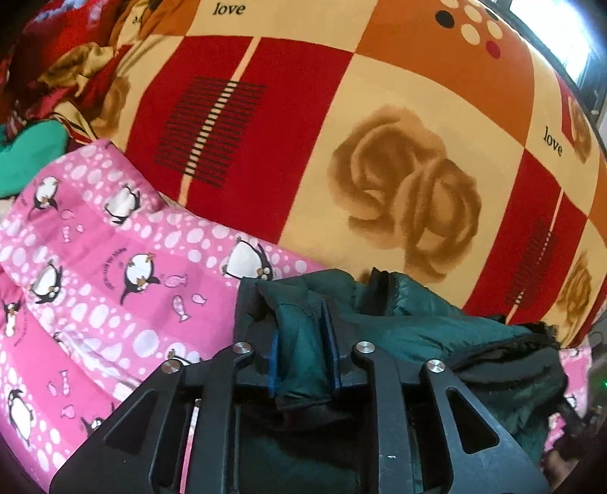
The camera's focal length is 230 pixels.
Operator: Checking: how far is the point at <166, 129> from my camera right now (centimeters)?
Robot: approx. 24.4cm
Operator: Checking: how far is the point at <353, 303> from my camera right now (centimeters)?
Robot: approx. 20.5cm
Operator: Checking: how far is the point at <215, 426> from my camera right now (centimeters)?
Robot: approx. 4.4cm
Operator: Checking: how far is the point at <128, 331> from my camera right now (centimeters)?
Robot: approx. 14.2cm
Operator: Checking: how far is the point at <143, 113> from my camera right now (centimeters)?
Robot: approx. 23.8cm
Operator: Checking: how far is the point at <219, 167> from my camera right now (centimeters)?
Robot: approx. 25.1cm
